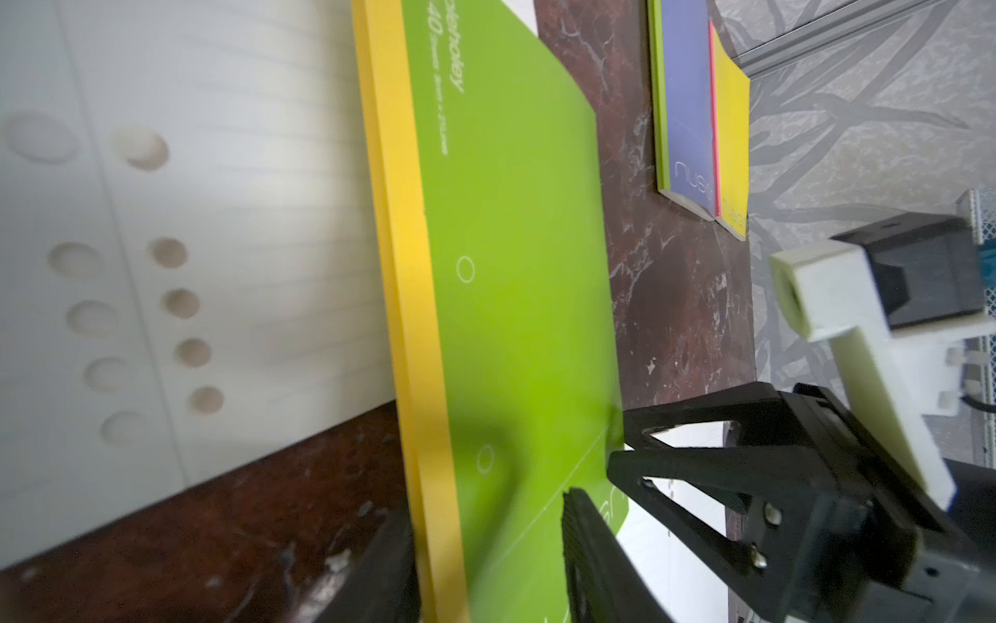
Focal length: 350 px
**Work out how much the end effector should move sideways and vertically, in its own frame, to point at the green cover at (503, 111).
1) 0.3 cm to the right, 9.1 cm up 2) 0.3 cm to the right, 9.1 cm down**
1

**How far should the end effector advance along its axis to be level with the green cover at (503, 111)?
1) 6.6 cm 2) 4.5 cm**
1

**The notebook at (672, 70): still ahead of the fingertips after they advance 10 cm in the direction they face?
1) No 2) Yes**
2

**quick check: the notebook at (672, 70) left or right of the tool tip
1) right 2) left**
1

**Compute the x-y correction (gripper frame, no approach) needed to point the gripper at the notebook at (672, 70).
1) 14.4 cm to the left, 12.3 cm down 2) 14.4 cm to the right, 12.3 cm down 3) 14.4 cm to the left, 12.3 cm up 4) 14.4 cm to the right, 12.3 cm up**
4

